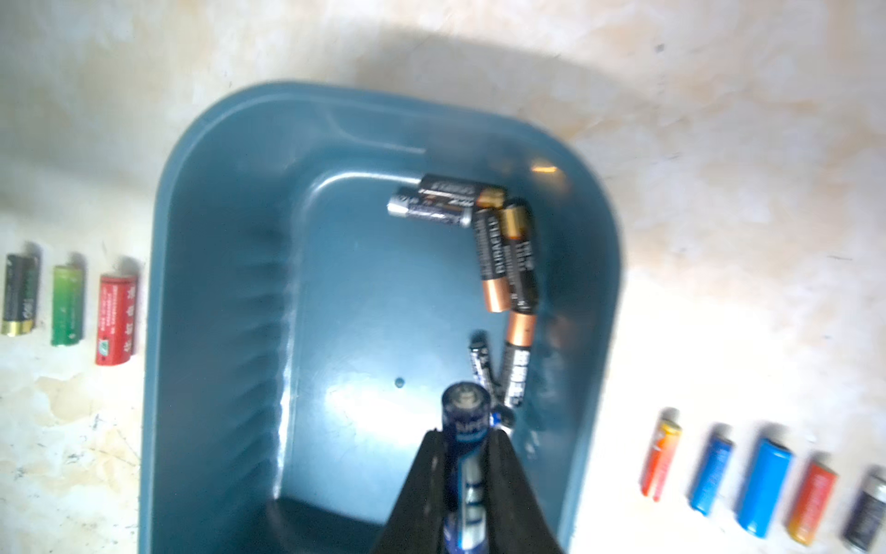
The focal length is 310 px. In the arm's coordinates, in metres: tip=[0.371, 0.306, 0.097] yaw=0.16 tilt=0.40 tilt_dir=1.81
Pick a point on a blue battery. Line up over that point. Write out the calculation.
Blue battery: at (464, 414)
Where the gripper would land: (453, 449)
Offset right in the image ~ 0.003 m
Offset up in the image ~ 0.018 m
Image right, in the arm's axes = (cos(yaw), sin(yaw)) = (cos(0.16), sin(0.16)) = (0.987, 0.159)
Image up, in the arm's axes = (-sin(yaw), cos(yaw)) = (-0.159, 0.987)
Move = offset right * image right + offset up * image up = 0.003 * (0.987, 0.159) + 0.018 * (-0.159, 0.987) = (0.000, 0.018) m
New position = tip + move = (0.371, 0.306) + (0.000, 0.018) = (0.371, 0.324) m
Length of the move = sqrt(0.000**2 + 0.018**2) = 0.018 m
Lined up already (within 0.02 m)? 0.018 < 0.02, so yes
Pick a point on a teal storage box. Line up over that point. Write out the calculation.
Teal storage box: at (216, 298)
Where the gripper would land: (453, 449)
Offset right in the image ~ -0.101 m
Offset up in the image ~ 0.037 m
Image right, in the arm's axes = (cos(yaw), sin(yaw)) = (cos(0.16), sin(0.16)) = (0.987, 0.159)
Image up, in the arm's axes = (-sin(yaw), cos(yaw)) = (-0.159, 0.987)
Move = offset right * image right + offset up * image up = -0.101 * (0.987, 0.159) + 0.037 * (-0.159, 0.987) = (-0.106, 0.020) m
New position = tip + move = (0.371, 0.306) + (-0.106, 0.020) = (0.265, 0.326) m
Length of the move = sqrt((-0.106)**2 + 0.020**2) = 0.108 m
Lined up already (within 0.02 m)? 0.108 >= 0.02, so no
